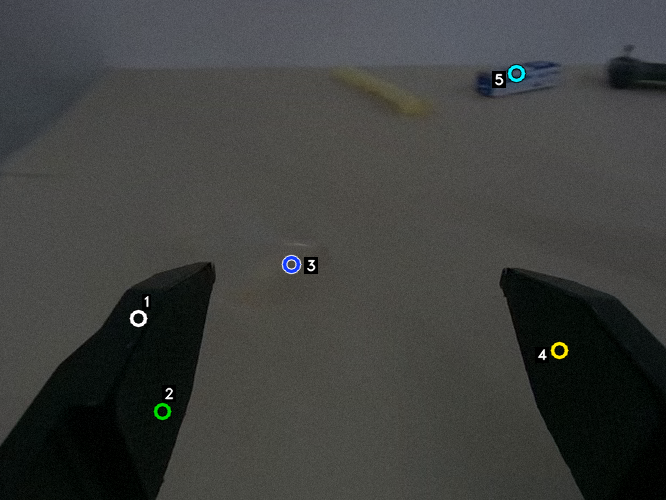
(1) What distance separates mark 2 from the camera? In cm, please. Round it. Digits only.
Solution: 7
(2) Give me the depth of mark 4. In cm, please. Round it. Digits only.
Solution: 8
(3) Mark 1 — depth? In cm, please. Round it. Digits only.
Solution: 7
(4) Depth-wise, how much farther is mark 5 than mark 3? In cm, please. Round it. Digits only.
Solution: 36
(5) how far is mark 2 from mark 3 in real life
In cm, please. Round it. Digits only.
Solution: 19
